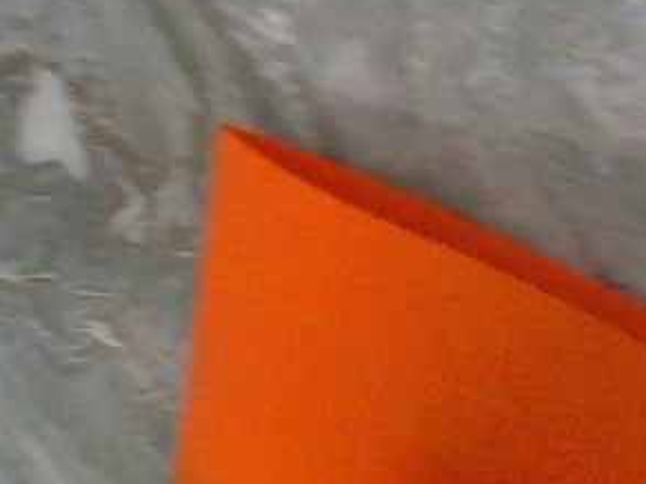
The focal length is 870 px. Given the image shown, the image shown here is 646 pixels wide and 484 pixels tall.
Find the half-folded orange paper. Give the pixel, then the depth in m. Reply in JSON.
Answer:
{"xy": [491, 405], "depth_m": 0.079}

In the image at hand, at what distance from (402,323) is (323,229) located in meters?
0.015

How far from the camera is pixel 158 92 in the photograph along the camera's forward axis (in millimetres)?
132

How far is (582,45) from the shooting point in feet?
0.283

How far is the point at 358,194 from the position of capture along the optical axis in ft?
0.338

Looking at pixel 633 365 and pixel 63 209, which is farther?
pixel 63 209

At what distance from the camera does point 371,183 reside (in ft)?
0.339

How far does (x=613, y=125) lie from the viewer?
0.085m

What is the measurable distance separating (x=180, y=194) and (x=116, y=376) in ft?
0.123

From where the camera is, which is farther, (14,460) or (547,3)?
(14,460)

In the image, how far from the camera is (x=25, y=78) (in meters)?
0.157

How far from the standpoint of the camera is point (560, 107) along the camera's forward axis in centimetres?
8.9

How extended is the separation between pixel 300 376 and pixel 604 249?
0.035 metres

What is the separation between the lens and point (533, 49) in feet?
0.295

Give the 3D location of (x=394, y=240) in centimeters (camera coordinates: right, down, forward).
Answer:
(0.7, 0.0, 8.8)

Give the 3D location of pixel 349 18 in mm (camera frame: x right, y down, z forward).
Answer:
(3, -27, 106)

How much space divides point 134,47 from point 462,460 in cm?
8.5

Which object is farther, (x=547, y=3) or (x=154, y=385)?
(x=154, y=385)
